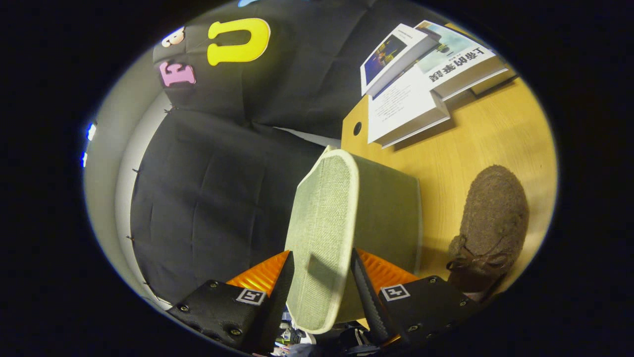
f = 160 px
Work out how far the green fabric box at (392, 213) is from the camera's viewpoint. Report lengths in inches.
About 7.8 inches

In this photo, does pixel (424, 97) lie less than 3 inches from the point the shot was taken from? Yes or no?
No

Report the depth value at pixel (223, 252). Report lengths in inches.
About 32.0 inches

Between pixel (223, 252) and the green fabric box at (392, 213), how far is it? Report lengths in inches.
About 41.2 inches

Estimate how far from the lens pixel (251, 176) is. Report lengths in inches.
About 37.4 inches

